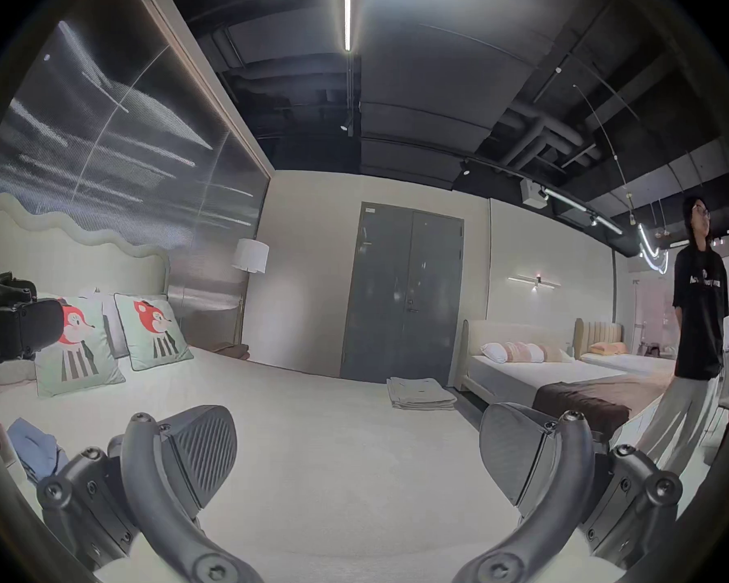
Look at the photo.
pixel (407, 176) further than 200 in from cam nope
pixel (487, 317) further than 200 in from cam nope
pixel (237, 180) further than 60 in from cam yep
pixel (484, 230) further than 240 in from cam nope
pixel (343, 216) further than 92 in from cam yep
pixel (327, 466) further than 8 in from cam yep
